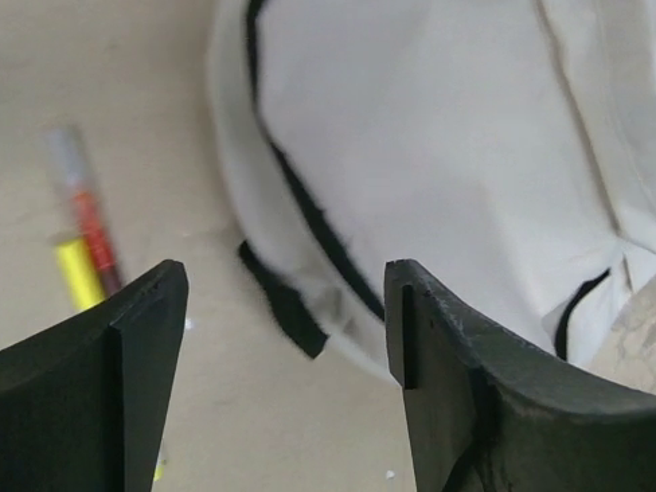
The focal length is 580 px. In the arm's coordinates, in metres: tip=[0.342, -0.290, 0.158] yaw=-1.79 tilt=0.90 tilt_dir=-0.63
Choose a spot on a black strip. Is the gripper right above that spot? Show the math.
Black strip: at (296, 323)
Spot straight below the gripper: (170, 217)
Offset right in the image ≈ 0.053 m
Offset up in the image ≈ -0.051 m
Image right, in the arm's axes = (cos(yaw), sin(yaw)) = (cos(-1.79), sin(-1.79)) = (-0.217, -0.976)
Image up, in the arm's axes = (-sin(yaw), cos(yaw)) = (0.976, -0.217)
Move = offset right · image right + offset up · image up = 0.053 · (-0.217, -0.976) + (-0.051) · (0.976, -0.217) = (-0.061, -0.041) m
Target = tip + move = (0.342, -0.290) + (-0.061, -0.041) = (0.281, -0.331) m
Distance to move = √((-0.061)² + (-0.041)²) = 0.073 m
Lined up (within 0.02 m)? 0.073 ≥ 0.02, so no
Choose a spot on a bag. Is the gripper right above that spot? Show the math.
Bag: at (534, 54)
Spot straight below the gripper: (170, 217)
Offset right in the image ≈ 0.160 m
Offset up in the image ≈ 0.080 m
Image right, in the arm's axes = (cos(yaw), sin(yaw)) = (cos(-1.79), sin(-1.79)) = (-0.217, -0.976)
Image up, in the arm's axes = (-sin(yaw), cos(yaw)) = (0.976, -0.217)
Move = offset right · image right + offset up · image up = 0.160 · (-0.217, -0.976) + 0.080 · (0.976, -0.217) = (0.043, -0.174) m
Target = tip + move = (0.342, -0.290) + (0.043, -0.174) = (0.385, -0.464) m
Distance to move = √(0.043² + (-0.174)²) = 0.179 m
Lined up (within 0.02 m)? 0.179 ≥ 0.02, so no
